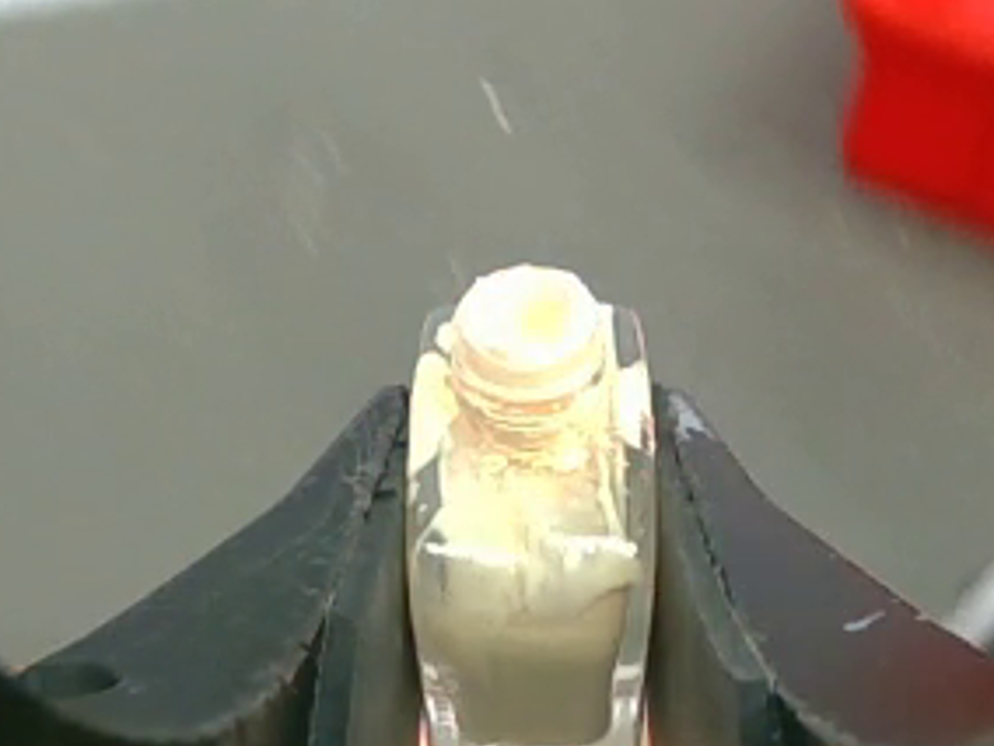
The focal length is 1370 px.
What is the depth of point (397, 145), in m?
0.47
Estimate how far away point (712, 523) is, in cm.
10.4
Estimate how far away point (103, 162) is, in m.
0.44
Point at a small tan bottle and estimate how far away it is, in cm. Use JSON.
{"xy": [526, 422], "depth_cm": 10.8}
